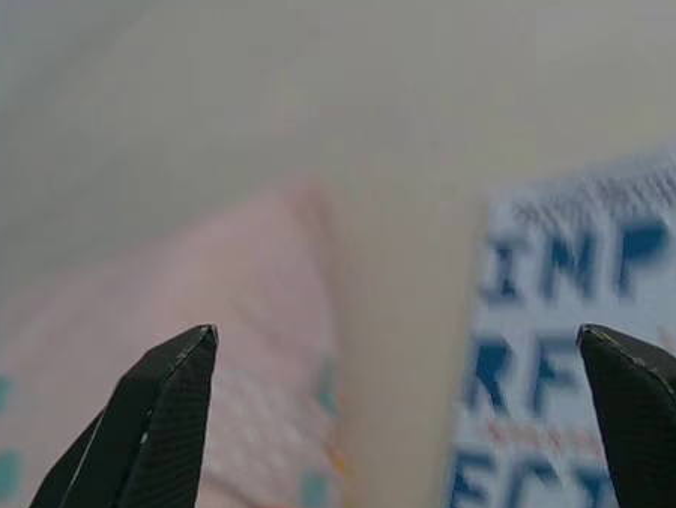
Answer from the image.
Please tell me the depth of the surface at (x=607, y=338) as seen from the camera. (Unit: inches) Roughly 4.0 inches.
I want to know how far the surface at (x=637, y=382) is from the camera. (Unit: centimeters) Roughly 8.8 centimeters.
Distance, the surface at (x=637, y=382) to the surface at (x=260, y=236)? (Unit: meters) Roughly 0.289 meters.
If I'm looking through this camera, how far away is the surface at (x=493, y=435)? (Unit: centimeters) Roughly 27.7 centimeters.
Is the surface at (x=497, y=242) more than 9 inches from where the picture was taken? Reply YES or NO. YES.
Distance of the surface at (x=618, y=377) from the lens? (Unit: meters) Roughly 0.095 meters.
